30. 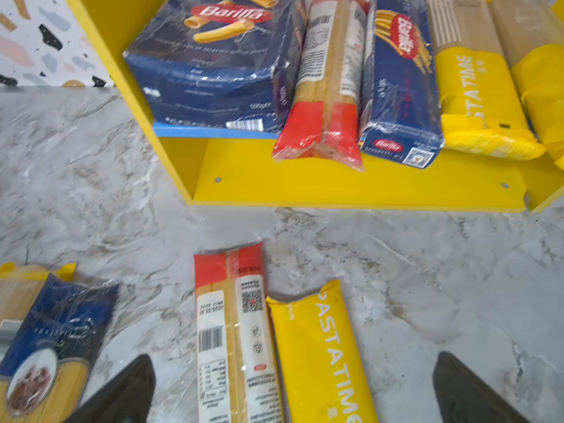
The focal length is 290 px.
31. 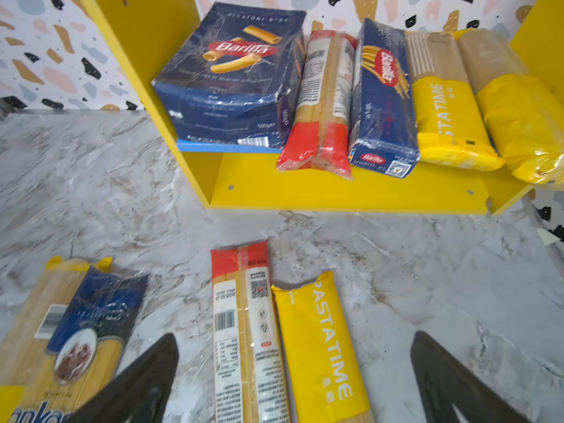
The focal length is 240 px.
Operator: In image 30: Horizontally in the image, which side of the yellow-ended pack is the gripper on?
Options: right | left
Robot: left
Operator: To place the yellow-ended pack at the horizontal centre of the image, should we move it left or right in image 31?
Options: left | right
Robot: left
